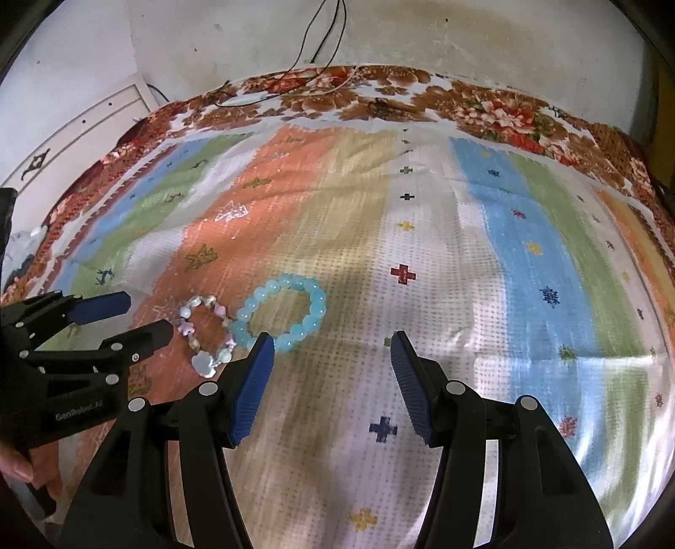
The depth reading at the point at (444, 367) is 14.7 cm.
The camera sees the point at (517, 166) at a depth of 33.0 cm.
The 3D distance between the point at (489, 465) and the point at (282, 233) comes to 25.0 cm.
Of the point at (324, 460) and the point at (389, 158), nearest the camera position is the point at (324, 460).
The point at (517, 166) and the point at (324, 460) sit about 47.6 cm from each other.
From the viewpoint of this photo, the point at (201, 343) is 17.2 cm away.
